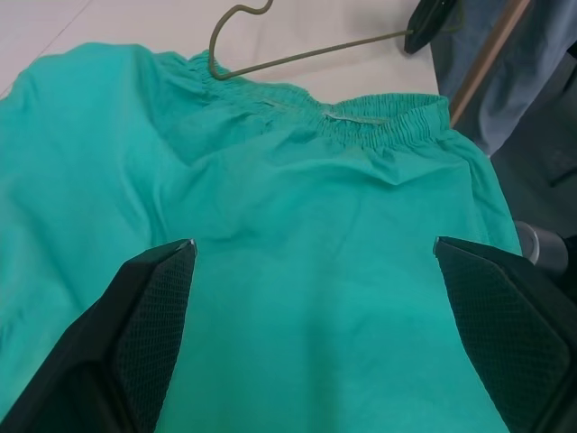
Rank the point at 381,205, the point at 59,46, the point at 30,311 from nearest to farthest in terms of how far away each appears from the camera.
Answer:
the point at 30,311
the point at 381,205
the point at 59,46

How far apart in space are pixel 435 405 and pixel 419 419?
1.1 cm

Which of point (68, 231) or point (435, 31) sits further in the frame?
point (435, 31)

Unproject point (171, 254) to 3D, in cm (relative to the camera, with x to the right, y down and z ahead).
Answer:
(-2.9, 0.9, 8.8)

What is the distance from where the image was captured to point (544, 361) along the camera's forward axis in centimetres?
6.2

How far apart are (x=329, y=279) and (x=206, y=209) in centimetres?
8.5

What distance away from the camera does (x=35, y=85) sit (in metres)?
0.26

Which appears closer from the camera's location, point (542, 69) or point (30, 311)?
point (30, 311)

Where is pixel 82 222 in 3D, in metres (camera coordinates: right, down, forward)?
(-0.118, 0.002, 0.203)

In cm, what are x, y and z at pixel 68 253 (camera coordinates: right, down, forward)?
(-11.9, 1.9, 19.1)

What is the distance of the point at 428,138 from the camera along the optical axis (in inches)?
10.24

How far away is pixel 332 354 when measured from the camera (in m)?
0.18

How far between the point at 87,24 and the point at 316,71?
0.785 feet

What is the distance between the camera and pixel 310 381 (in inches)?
6.86

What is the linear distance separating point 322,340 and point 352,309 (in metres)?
0.02

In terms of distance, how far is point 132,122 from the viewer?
218 millimetres

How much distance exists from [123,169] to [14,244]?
0.222 ft

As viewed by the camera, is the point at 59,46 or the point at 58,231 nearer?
the point at 58,231

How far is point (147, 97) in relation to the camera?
0.813 feet

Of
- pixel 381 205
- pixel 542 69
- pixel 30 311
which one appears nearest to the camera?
pixel 30 311

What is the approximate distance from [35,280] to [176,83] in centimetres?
17.0

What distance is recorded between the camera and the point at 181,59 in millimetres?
287

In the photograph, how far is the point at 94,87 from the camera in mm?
245
